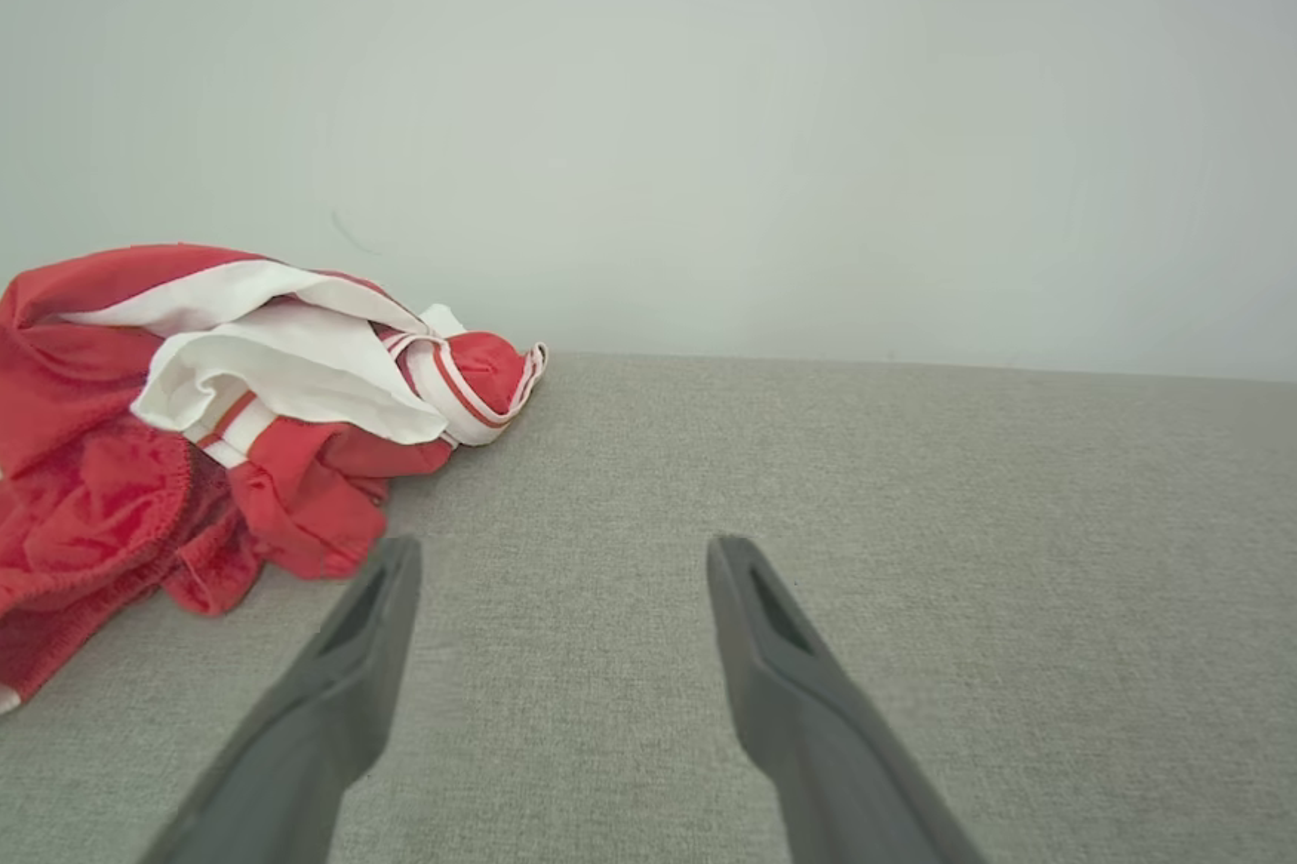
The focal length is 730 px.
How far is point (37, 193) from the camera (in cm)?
59.1
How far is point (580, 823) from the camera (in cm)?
21.3
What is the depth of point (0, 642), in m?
0.252
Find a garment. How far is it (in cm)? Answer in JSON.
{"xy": [132, 507], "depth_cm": 27.5}
